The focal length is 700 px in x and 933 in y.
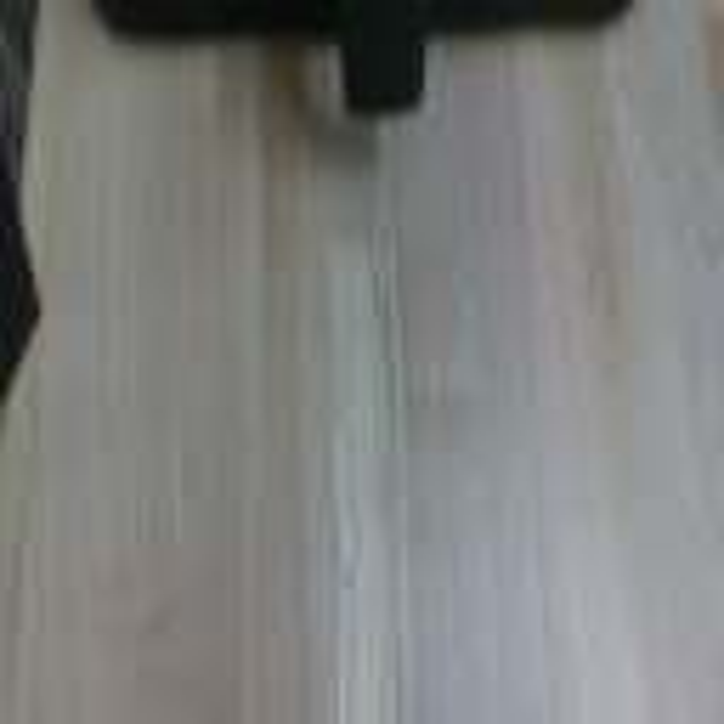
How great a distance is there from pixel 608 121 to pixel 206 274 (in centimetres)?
20.4

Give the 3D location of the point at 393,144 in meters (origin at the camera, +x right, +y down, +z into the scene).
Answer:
(0.015, -0.080, 0.344)

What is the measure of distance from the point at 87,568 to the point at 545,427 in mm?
198

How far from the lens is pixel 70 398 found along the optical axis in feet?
1.014

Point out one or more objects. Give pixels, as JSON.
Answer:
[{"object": "short black air fryer handle", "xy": [381, 65]}]

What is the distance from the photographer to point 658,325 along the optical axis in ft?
1.052

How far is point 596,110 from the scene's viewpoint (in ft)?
1.150

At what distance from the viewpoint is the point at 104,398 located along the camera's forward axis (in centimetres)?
30.9

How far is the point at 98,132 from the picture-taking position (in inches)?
13.59

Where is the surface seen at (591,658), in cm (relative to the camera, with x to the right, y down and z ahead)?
(9.0, 8.9, 27.9)

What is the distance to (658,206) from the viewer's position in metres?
0.337

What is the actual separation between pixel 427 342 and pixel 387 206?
2.17 inches

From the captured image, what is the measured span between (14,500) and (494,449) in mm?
205

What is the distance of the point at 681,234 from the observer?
0.333 meters

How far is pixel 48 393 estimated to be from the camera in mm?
310
